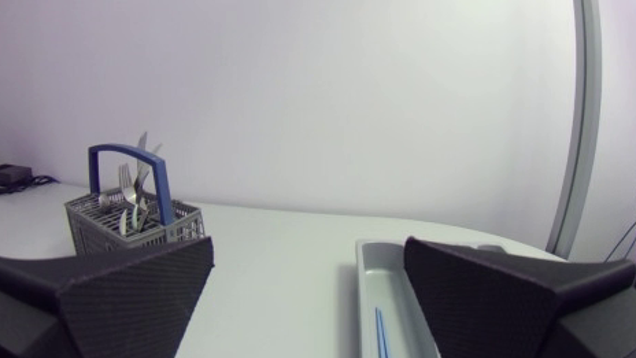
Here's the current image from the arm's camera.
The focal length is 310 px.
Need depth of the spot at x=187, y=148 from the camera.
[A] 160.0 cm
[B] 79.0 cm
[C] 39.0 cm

[B] 79.0 cm

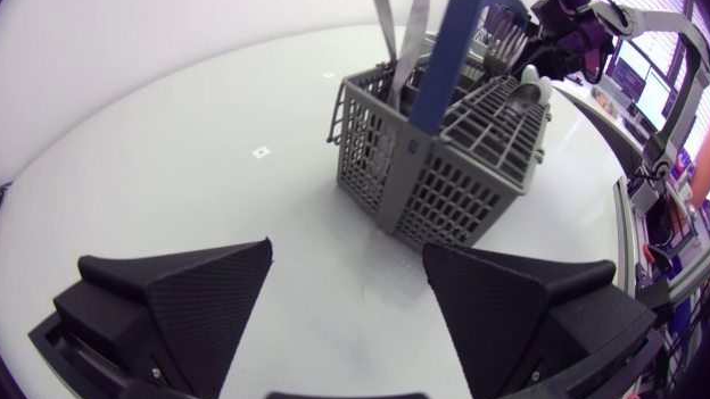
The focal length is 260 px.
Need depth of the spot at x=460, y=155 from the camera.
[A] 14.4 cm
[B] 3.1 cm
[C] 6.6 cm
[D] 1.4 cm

[A] 14.4 cm

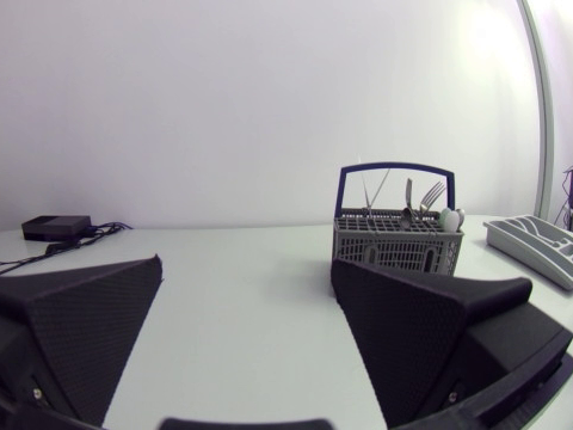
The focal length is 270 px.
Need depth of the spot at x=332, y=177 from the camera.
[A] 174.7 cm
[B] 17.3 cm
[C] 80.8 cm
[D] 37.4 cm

[C] 80.8 cm

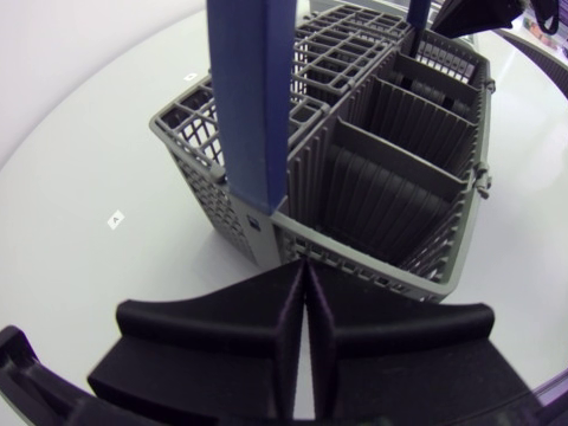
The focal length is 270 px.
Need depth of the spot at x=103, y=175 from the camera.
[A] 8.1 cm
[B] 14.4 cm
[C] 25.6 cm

[C] 25.6 cm

